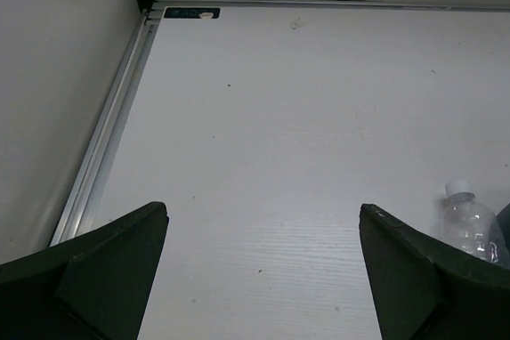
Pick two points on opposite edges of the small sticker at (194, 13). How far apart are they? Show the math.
Physical size ≈ 10.9 cm
Opposite edges: (165, 12), (219, 14)
Size in pixels = √((219 - 165)² + (14 - 12)²) = 54 px
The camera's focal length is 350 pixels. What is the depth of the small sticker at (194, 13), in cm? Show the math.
Depth = focal length · physical size / size in pixels = 350 · 10.9 / 54 = 70.6 cm
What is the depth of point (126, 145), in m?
0.530
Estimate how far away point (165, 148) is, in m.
0.527
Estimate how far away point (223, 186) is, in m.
0.492
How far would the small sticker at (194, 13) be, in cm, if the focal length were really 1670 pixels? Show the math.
Depth = focal length · physical size / size in pixels = 1670 · 10.9 / 54 = 337.1 cm
